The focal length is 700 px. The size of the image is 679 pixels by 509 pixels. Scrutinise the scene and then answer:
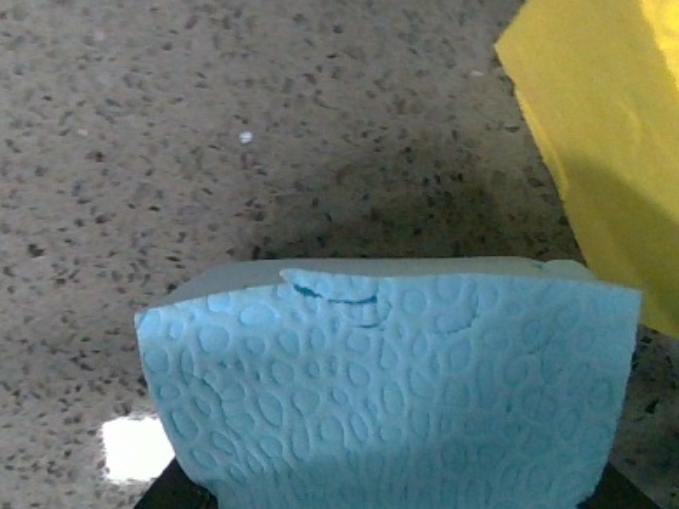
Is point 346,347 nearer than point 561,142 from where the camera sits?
Yes

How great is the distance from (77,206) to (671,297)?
4.35 inches

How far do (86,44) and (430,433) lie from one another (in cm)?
10.8

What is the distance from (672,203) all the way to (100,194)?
10.5 centimetres

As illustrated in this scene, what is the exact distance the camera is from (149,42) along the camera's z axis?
139mm

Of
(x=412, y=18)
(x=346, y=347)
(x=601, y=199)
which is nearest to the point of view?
(x=346, y=347)

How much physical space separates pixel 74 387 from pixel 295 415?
84 mm

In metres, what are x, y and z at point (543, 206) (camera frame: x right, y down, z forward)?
(0.040, -0.009, 0.138)

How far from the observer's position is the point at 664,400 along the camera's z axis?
13.8cm

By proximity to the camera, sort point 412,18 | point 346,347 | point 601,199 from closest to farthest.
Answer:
point 346,347 → point 601,199 → point 412,18

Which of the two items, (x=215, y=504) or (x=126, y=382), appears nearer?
(x=215, y=504)

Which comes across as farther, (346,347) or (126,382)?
(126,382)

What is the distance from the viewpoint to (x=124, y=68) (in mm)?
140

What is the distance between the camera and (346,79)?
0.138 metres

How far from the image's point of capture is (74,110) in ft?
0.461

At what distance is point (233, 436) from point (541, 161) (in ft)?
0.287

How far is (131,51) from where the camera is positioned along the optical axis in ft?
0.458

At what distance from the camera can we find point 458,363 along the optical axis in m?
0.077

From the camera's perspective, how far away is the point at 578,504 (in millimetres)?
80

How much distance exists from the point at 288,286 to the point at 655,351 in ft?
0.301

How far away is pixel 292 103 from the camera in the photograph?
0.455 feet

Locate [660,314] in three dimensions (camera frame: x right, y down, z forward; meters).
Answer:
(0.049, 0.009, 0.108)

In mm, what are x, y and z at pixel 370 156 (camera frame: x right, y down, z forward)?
(6, -19, 139)
